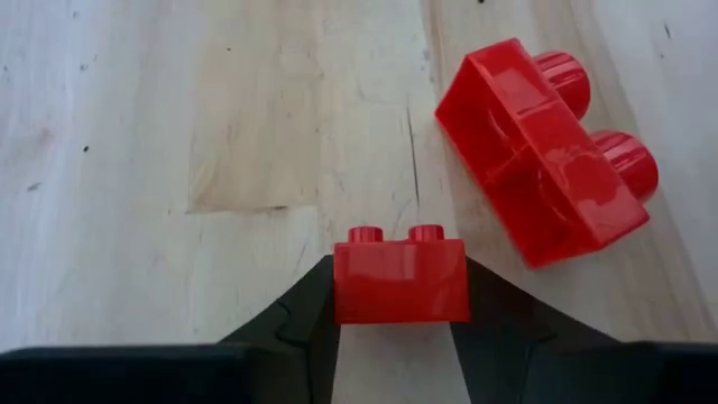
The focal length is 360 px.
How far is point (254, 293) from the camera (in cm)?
11.5
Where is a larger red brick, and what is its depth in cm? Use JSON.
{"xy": [536, 157], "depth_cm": 9.6}
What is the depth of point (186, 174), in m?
0.13
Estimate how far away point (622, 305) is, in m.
0.12
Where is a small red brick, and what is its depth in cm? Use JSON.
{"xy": [401, 279], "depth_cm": 8.5}
